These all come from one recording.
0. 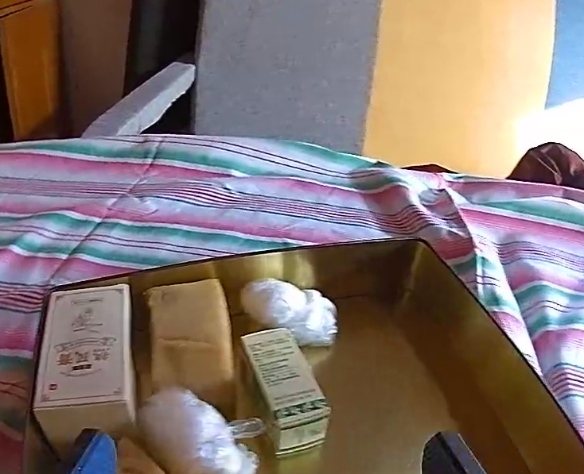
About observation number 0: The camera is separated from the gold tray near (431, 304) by 13.9 inches.
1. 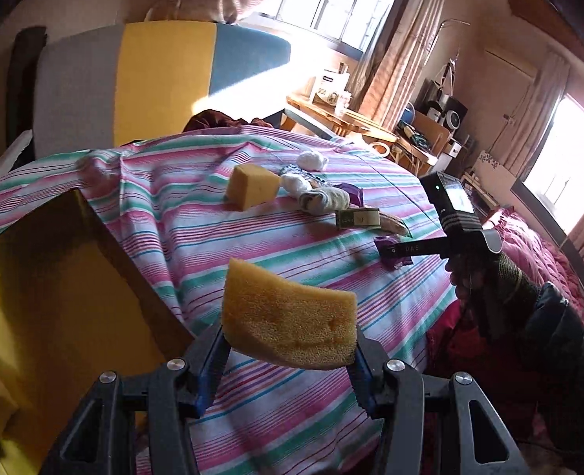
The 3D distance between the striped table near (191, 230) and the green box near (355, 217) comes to 9.1 inches.
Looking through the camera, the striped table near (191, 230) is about 11.2 inches away.
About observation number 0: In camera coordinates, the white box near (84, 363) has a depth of 9.5 inches.
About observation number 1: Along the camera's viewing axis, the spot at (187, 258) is 9.8 inches out.
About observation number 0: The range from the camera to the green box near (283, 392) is 10.3 inches.
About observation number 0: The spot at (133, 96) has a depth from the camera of 32.6 inches.
